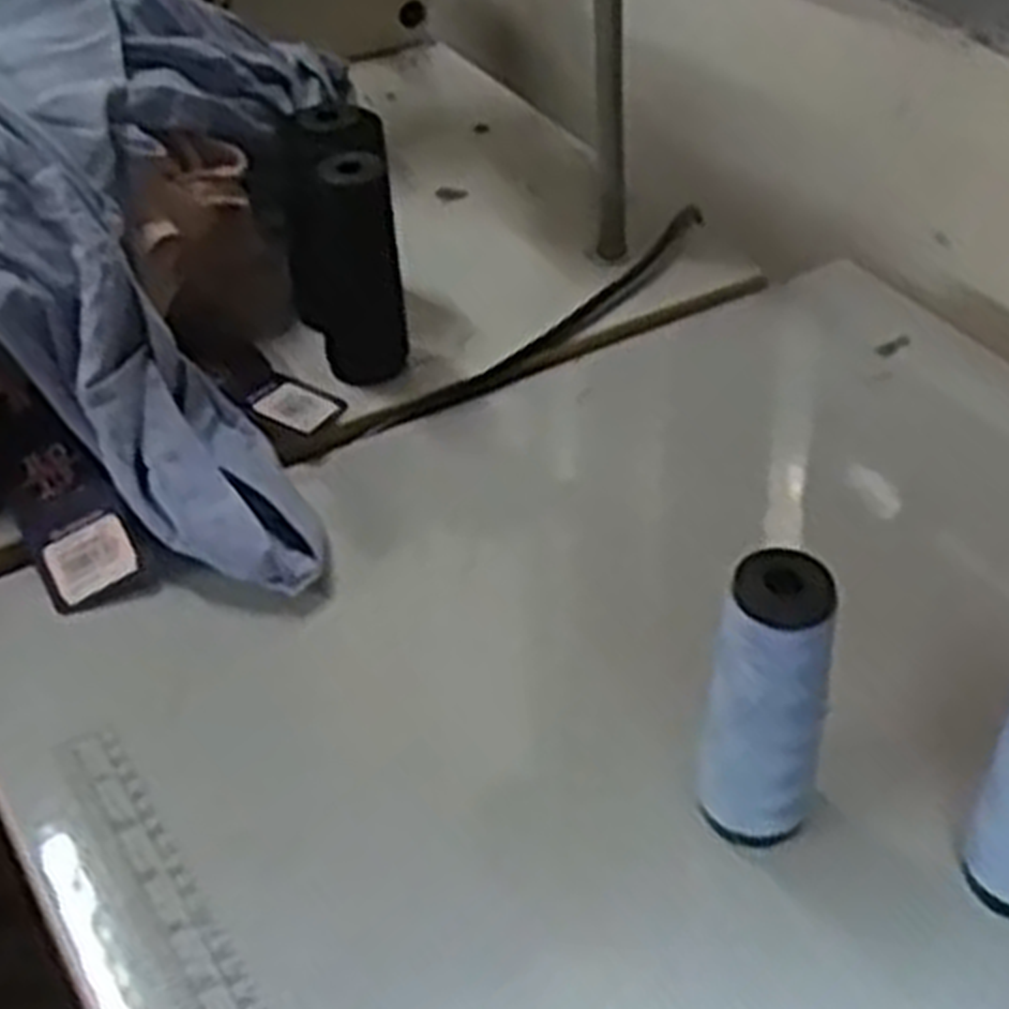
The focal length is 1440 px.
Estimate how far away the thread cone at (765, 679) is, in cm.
50.7
